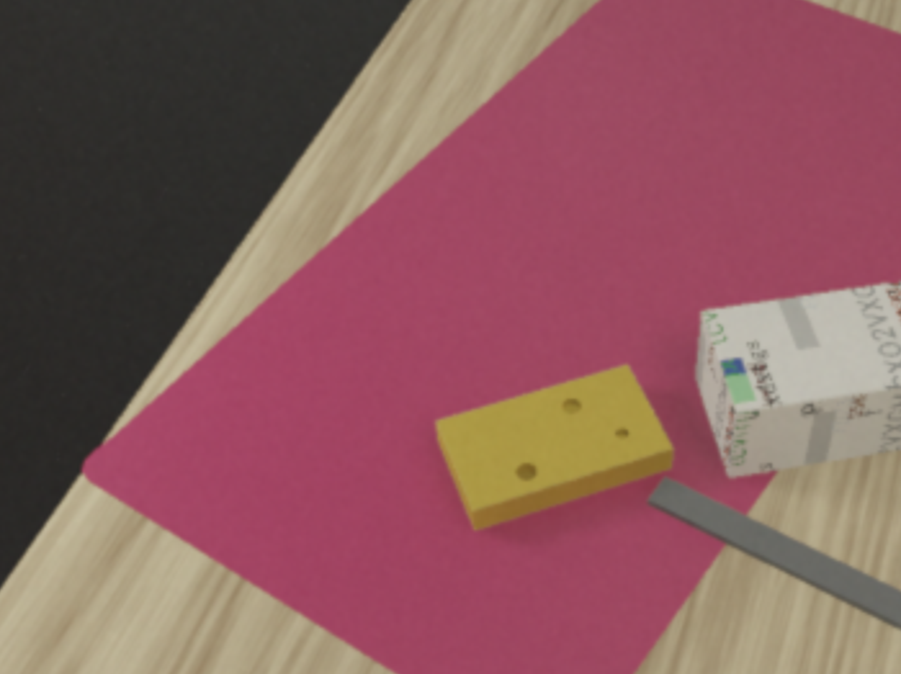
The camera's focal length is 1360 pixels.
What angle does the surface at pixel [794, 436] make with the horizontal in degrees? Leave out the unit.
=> 90
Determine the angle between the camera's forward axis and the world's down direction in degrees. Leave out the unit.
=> 43
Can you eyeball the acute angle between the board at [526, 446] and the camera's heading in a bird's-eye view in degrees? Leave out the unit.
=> 77
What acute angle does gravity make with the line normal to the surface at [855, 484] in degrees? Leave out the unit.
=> 0
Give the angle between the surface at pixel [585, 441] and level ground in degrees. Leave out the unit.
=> 0
